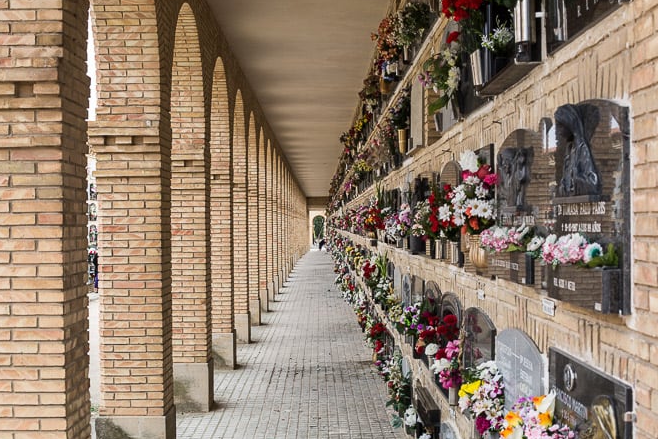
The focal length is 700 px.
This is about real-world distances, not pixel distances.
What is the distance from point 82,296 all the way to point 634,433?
12.8 ft

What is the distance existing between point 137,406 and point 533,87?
552cm

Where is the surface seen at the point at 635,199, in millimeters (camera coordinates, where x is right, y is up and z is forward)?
(1040, 68, 2373)

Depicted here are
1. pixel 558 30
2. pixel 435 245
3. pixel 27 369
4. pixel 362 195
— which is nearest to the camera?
pixel 558 30

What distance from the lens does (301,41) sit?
11.8m

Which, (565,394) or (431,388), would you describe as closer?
(565,394)

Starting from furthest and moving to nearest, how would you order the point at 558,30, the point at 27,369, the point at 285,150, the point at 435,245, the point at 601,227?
the point at 285,150, the point at 435,245, the point at 27,369, the point at 558,30, the point at 601,227

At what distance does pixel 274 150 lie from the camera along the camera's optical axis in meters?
25.5

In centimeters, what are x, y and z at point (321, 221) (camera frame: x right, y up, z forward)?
(-85, -23, 7957)

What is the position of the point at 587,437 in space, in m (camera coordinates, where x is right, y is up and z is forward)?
(0.98, -0.83, 2.66)

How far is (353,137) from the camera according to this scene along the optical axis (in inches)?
664

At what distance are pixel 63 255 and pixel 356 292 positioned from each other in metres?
12.6

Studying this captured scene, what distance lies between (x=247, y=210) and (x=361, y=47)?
5105 millimetres

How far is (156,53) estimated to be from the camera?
7.25m

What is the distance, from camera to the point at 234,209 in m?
15.3

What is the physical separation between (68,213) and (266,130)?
55.2ft

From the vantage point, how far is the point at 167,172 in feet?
25.0

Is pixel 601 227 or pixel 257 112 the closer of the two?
pixel 601 227

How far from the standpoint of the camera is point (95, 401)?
1032cm

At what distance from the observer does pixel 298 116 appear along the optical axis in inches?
808

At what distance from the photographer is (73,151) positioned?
16.0ft

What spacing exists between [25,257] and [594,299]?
144 inches

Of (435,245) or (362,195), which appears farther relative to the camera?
(362,195)
